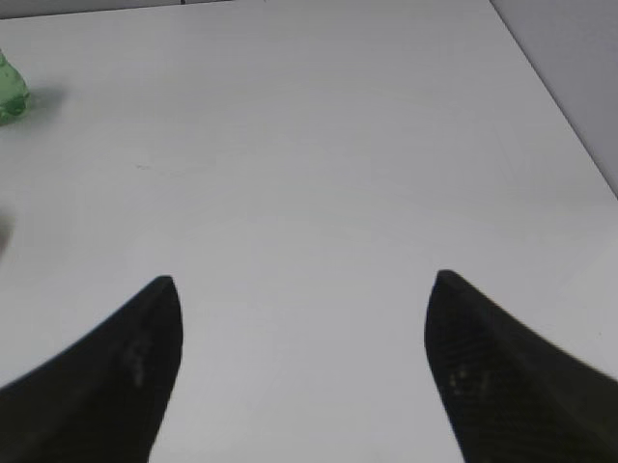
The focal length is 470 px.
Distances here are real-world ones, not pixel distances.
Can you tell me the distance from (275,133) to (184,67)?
0.508 ft

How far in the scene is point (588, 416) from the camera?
64 millimetres

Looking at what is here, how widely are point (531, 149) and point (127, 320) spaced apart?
427 mm

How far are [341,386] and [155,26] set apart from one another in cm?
48.8

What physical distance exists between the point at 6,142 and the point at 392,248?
1.264ft

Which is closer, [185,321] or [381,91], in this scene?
[185,321]

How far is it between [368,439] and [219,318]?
130 millimetres

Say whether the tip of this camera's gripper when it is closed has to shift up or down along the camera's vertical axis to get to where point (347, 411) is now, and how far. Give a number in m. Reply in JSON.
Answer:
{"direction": "down", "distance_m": 0.100}

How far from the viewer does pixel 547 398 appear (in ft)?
0.23

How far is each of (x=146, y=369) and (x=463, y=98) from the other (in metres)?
0.46

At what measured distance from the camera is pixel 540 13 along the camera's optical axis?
0.51 meters

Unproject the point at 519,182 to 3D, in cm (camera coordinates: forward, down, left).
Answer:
(41.5, -2.7, -18.1)

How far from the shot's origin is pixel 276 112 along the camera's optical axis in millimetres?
482

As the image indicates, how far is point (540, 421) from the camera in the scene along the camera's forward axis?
7.2 cm

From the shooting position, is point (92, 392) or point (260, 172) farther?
point (260, 172)

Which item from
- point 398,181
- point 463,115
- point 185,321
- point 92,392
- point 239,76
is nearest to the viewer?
point 92,392

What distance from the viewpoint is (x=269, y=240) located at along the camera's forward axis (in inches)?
15.16

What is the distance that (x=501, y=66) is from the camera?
0.52 metres

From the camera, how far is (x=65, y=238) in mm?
392

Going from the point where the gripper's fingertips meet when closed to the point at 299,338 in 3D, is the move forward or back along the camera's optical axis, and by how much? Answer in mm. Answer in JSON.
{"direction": "forward", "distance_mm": 213}

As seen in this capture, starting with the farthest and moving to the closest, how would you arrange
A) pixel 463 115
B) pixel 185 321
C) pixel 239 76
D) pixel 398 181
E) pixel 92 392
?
pixel 239 76
pixel 463 115
pixel 398 181
pixel 185 321
pixel 92 392

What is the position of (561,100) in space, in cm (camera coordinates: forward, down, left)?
(48.3, -11.4, -25.3)

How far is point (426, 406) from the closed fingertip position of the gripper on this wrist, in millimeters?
219

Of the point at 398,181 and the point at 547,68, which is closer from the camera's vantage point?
the point at 398,181

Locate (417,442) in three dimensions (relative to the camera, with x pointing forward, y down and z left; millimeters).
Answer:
(291, 139, -65)

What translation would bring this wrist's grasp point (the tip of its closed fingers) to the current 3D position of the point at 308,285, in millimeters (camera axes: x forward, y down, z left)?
(238, 29, 1)

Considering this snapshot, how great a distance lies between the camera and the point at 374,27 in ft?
1.87
